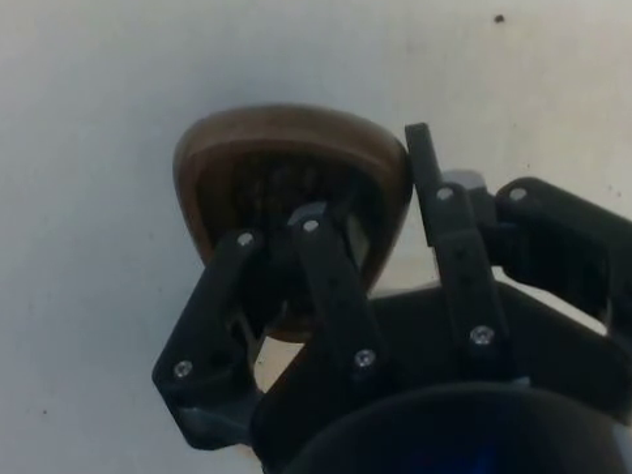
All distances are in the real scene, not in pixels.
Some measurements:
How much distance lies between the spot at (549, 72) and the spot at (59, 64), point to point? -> About 21.3 cm.
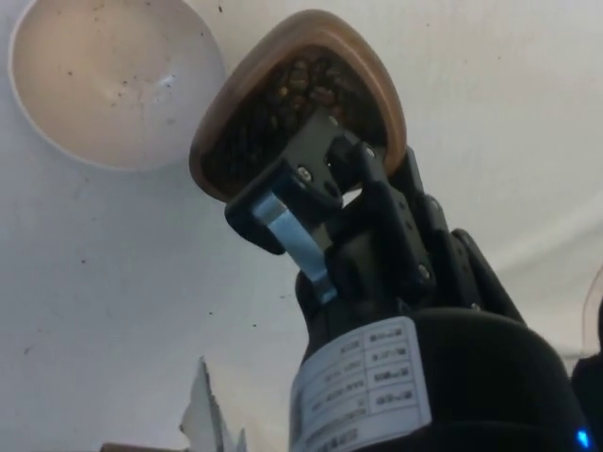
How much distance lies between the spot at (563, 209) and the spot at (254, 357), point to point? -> About 32.1 cm.
